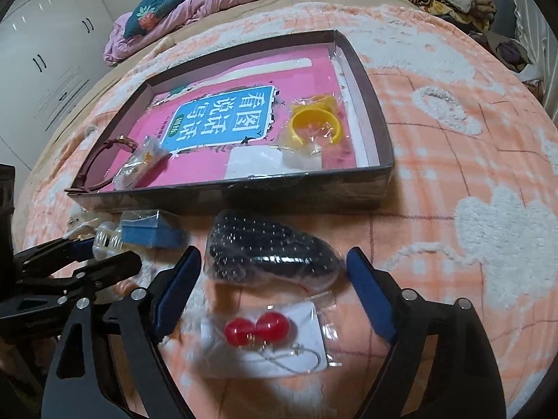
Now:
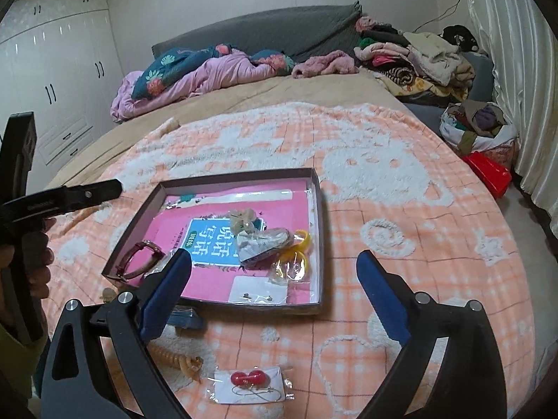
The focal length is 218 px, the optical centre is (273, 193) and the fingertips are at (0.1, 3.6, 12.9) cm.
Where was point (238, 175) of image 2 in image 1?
[238, 48]
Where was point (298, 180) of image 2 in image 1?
[317, 47]
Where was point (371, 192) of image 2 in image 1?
[411, 65]
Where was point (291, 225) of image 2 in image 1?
[314, 90]
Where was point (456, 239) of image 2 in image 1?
[522, 129]
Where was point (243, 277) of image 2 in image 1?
[246, 152]
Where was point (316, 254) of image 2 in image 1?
[357, 116]
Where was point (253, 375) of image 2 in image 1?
[265, 323]
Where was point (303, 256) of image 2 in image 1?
[337, 120]
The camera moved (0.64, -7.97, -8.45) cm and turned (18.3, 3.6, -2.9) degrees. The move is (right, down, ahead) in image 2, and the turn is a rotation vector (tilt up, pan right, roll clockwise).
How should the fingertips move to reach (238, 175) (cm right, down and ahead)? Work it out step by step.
In image 1: (238, 48)
Lens distortion: too large to triangulate
Depth by eye ≈ 37.3 cm
Right of the camera ≈ -6.1 cm
Down from the camera ≈ -3.2 cm
Offset = (right, down, depth) - fingertips = (-6.1, -3.2, 37.3) - (0.1, 3.6, 12.9) = (-6.2, -6.8, 24.4) cm
Between the fingers? no
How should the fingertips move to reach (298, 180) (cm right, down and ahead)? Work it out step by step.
In image 1: (317, 47)
Lens distortion: too large to triangulate
Depth by eye ≈ 35.9 cm
Right of the camera = (x - centre x) × depth / focal length = (298 - 273) × 35.9 / 218 = 4.1 cm
Down from the camera = (y - centre y) × depth / focal length = (180 - 193) × 35.9 / 218 = -2.1 cm
Offset = (right, down, depth) - fingertips = (4.1, -2.1, 35.9) - (0.1, 3.6, 12.9) = (4.0, -5.7, 23.0) cm
Between the fingers? no
